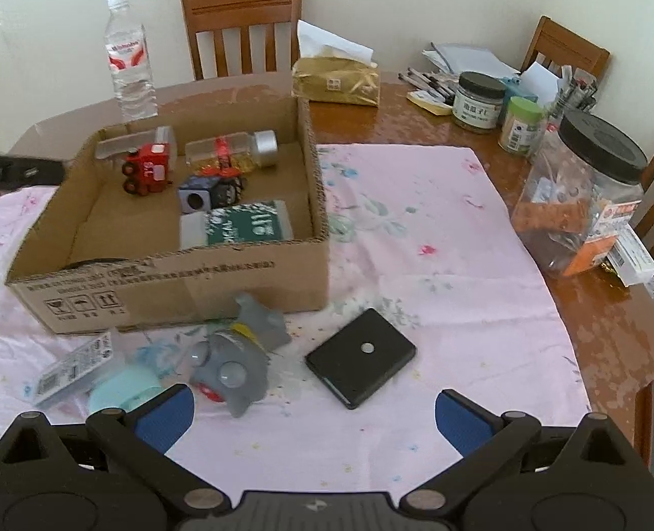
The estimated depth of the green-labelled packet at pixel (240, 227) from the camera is 27 cm.
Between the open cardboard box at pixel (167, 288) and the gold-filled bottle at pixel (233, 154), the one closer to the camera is the open cardboard box.
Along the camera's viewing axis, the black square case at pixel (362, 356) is 26 cm out.
